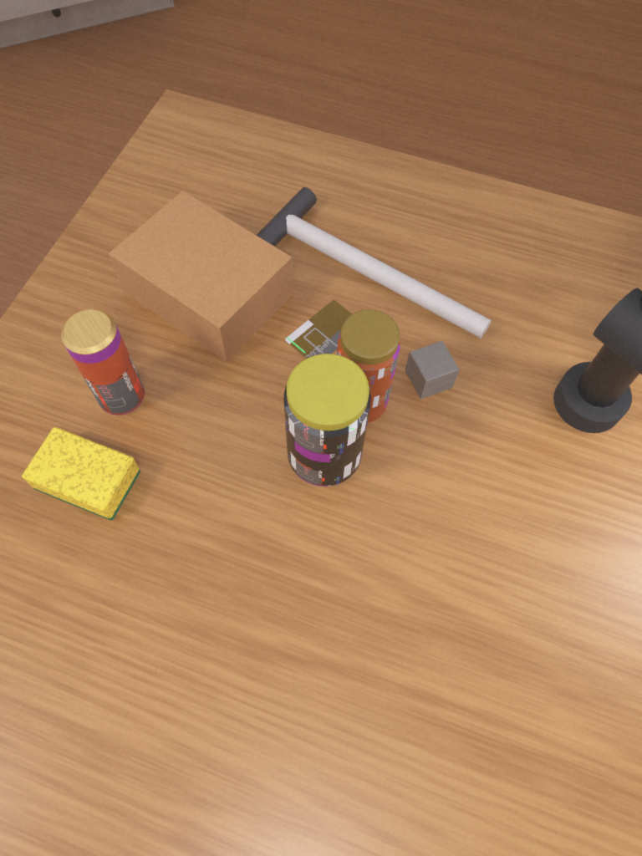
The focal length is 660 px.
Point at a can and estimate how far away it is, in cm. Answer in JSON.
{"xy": [104, 360], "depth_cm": 65.1}
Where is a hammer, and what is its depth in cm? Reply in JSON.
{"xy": [366, 263], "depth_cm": 82.5}
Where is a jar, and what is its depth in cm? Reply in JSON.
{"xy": [372, 353], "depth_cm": 62.9}
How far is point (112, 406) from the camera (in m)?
0.727
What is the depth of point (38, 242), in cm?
173.2
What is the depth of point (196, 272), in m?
0.756
